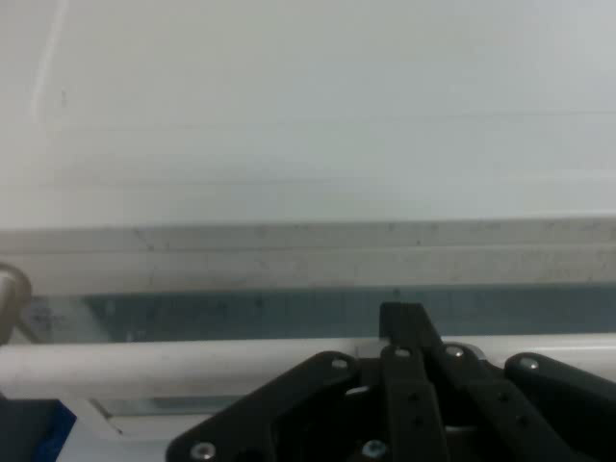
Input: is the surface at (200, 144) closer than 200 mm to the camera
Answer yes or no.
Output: no
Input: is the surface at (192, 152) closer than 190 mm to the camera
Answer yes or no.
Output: no
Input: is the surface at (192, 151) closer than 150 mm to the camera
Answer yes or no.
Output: no
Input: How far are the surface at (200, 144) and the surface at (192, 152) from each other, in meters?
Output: 0.005 m
